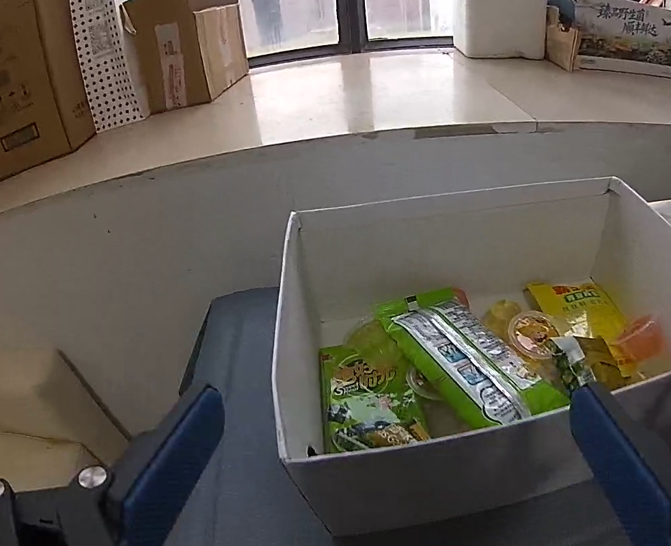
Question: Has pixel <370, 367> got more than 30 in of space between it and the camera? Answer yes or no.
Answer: No

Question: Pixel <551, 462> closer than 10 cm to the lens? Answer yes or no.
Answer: No

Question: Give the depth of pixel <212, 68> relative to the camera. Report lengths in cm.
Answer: Approximately 62.9 cm

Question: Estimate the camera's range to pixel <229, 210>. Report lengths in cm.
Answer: Approximately 45.9 cm

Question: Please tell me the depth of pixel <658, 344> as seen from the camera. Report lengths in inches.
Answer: Approximately 10.1 in

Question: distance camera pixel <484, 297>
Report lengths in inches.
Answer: Approximately 14.6 in

